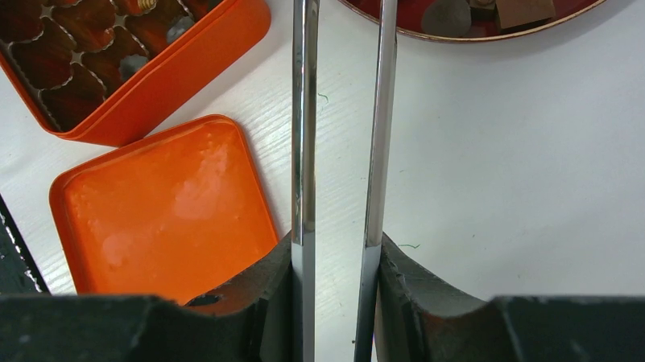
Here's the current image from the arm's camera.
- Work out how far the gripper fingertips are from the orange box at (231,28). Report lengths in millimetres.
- 185 mm
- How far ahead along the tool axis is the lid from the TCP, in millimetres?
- 93 mm
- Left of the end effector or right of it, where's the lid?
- Left
